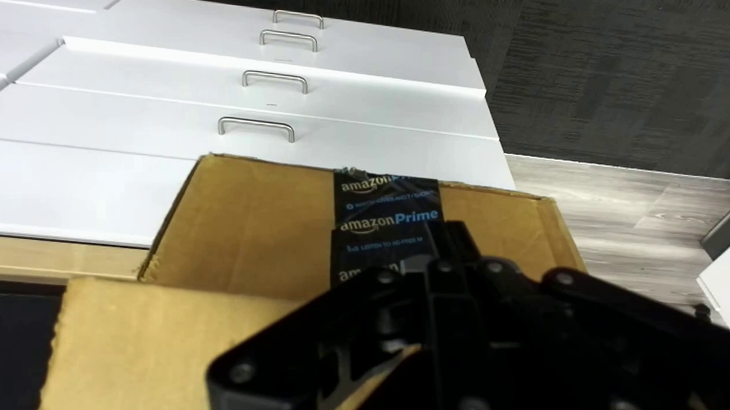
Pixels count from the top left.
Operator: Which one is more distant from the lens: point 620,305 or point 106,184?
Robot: Point 106,184
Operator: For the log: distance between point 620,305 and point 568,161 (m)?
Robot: 1.446 metres
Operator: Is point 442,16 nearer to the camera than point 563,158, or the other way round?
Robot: Point 442,16
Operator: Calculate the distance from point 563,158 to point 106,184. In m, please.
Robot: 1.312 metres
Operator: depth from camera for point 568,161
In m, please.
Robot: 1.407 metres
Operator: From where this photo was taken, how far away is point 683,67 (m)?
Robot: 1.192 metres
